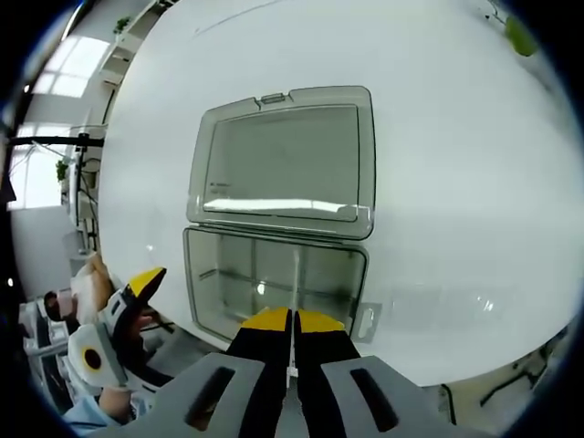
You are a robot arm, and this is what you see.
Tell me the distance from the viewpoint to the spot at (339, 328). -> 8.6 centimetres from the camera.
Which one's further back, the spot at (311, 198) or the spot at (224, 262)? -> It's the spot at (224, 262).
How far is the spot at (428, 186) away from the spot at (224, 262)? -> The distance is about 21.6 centimetres.
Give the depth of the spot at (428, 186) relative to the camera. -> About 13.1 centimetres from the camera.
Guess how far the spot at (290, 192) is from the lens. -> It's 14.4 centimetres away.
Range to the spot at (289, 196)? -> The depth is 14.4 centimetres.
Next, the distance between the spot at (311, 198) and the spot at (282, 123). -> Straight line: 6.9 centimetres.
